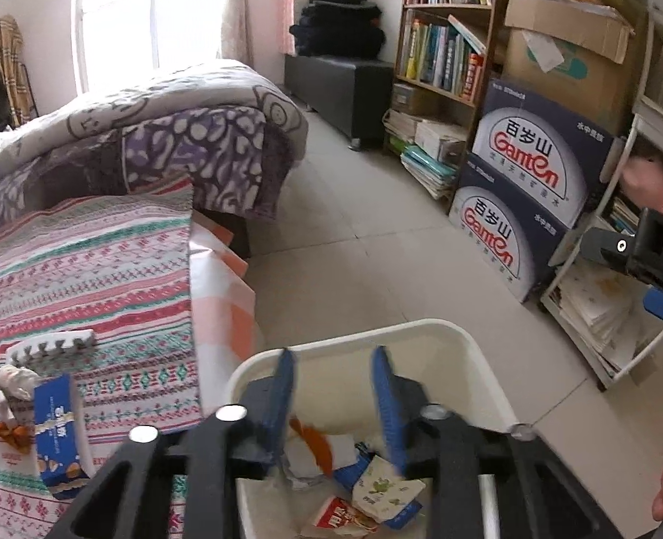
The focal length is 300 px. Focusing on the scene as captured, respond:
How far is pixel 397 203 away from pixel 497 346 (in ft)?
1.80

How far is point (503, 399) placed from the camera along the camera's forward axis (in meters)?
0.21

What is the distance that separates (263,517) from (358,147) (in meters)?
1.29

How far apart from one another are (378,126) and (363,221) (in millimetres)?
566

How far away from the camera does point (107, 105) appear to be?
1.412 feet

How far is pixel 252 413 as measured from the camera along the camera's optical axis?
7.7cm

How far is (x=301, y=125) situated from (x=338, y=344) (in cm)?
57.0

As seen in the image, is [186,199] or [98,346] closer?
[98,346]

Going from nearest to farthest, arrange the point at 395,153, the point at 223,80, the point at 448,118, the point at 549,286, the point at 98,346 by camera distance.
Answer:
the point at 98,346
the point at 223,80
the point at 549,286
the point at 448,118
the point at 395,153

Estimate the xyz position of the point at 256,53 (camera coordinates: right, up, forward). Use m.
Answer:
(-0.601, 1.740, 1.878)

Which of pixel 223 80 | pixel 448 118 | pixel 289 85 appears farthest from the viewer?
pixel 289 85

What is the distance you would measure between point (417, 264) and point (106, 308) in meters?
0.66

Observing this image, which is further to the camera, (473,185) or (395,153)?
(395,153)

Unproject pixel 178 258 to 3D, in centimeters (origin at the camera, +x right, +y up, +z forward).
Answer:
(-17.4, 1.4, 30.9)

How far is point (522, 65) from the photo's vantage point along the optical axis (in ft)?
1.57

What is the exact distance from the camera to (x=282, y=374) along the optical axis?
9.8 cm

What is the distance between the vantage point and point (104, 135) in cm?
41.5

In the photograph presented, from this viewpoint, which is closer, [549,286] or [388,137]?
[549,286]

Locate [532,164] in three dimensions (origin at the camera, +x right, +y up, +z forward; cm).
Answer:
(46.1, 24.9, 54.3)

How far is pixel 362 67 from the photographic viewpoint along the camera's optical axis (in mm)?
951

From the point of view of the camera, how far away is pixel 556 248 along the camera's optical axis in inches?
20.54

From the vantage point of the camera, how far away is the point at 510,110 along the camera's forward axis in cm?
55.1

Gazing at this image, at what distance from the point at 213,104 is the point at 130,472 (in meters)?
0.60
